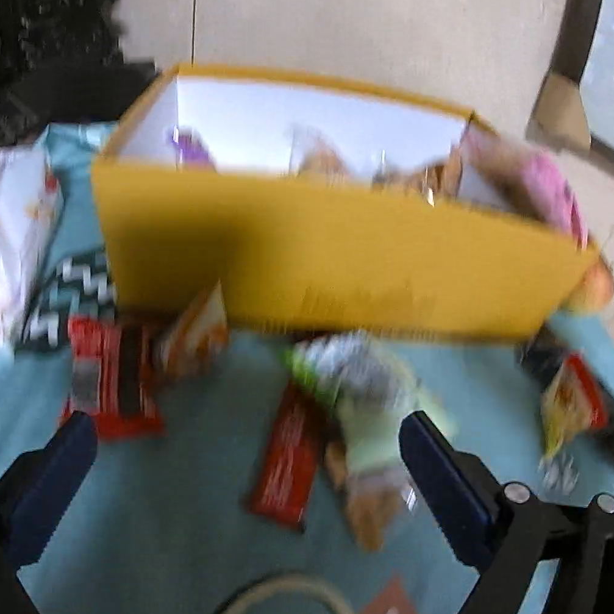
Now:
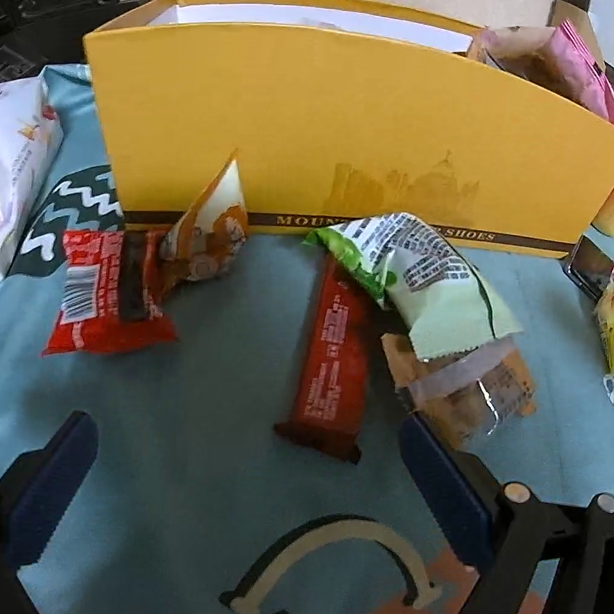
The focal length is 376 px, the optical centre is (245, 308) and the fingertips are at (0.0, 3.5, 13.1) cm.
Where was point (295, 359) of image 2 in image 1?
[260, 450]
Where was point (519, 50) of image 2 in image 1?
[494, 166]
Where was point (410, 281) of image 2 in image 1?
[355, 403]
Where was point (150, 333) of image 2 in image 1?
[143, 424]
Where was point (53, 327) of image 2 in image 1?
[63, 413]
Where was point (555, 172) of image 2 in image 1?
[512, 284]
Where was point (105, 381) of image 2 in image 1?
[105, 459]
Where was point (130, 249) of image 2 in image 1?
[128, 349]
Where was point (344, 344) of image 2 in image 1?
[299, 447]
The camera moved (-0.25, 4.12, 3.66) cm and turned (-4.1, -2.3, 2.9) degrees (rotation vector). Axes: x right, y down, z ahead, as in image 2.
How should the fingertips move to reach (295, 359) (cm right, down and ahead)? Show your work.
Same point in image 1: (260, 450)
Lens distortion: too large to triangulate
Estimated depth: about 16.7 cm
Right of the camera = (x - centre x) * depth / focal length = (295 - 245) * 16.7 / 376 = 2.2 cm
Down from the camera = (y - centre y) * depth / focal length = (359 - 308) * 16.7 / 376 = 2.3 cm
Offset = (right, down, depth) - fingertips = (2.2, 2.3, 16.7) - (0.0, 3.5, 13.1) = (2.2, -1.2, 3.6) cm
Would the fingertips close on that exact spot? no
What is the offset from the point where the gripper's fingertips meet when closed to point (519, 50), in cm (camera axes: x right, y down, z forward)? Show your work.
Same point in image 1: (494, 166)
Lens distortion: too large to triangulate
Estimated depth: about 13.7 cm
Right of the camera: about 16.3 cm
Down from the camera: about -15.3 cm
Offset = (right, down, depth) - fingertips = (16.3, -15.3, 13.7) - (0.0, 3.5, 13.1) = (16.3, -18.8, 0.6) cm
Would the fingertips close on that exact spot? no
